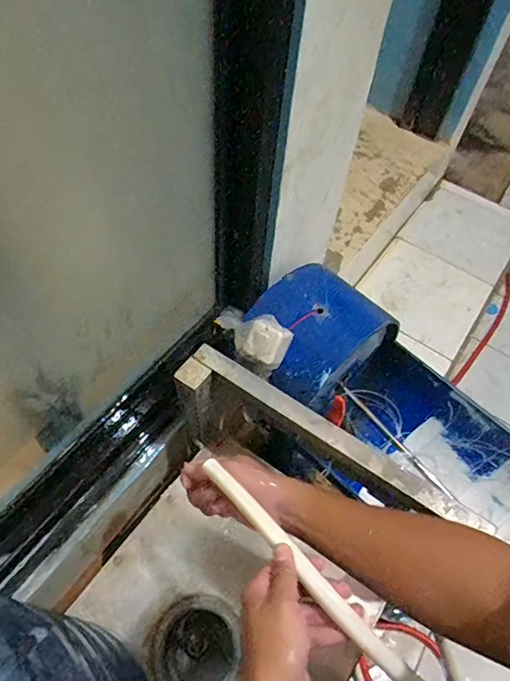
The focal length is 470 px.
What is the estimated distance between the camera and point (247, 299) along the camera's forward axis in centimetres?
83.2

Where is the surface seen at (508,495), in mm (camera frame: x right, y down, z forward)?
(465, 283, 864)

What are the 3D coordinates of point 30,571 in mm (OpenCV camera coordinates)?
(-337, 347, 709)

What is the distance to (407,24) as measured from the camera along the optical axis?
1318 millimetres

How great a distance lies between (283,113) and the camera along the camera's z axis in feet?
1.944

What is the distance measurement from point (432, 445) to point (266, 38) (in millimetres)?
738

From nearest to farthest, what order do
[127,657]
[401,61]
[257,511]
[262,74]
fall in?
[257,511] < [262,74] < [127,657] < [401,61]

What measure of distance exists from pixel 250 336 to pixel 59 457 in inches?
14.15

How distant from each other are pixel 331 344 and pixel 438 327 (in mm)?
1028

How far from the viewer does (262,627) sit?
39.6 centimetres

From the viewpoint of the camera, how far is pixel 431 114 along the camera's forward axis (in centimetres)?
150.5

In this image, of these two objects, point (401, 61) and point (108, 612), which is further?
point (401, 61)

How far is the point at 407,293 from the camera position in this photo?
5.303ft

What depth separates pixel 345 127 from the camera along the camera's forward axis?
0.762m

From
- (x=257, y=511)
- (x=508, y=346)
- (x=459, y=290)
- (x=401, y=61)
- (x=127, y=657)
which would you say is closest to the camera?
(x=257, y=511)

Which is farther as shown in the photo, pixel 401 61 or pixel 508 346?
pixel 508 346

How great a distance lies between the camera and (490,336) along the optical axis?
182.2cm

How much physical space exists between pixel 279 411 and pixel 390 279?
3.502 ft

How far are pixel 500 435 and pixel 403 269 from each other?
87.2 centimetres

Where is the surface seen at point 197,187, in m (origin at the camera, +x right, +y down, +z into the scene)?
(-0.083, -0.219, 0.678)

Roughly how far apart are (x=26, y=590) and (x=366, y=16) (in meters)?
0.932

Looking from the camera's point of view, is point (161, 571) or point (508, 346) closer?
point (161, 571)

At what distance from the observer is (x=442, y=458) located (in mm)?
913
